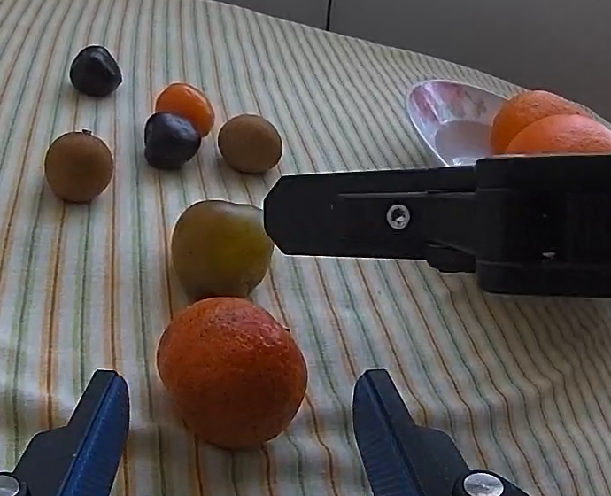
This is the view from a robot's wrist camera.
The surface at (468,99) appears at a camera distance of 328 mm.
A string stretched from the surface at (73,368) to the surface at (42,329) would measure 17 mm.
The photo places the surface at (42,329) at a depth of 144 mm.
As the crow flies, the surface at (29,123) to the surface at (485,333) is 209 mm.
Of the pair the surface at (485,333) and the surface at (301,92), the one farther out is the surface at (301,92).
The Euclidean distance from the surface at (301,92) to the surface at (468,99) measures 108 mm.
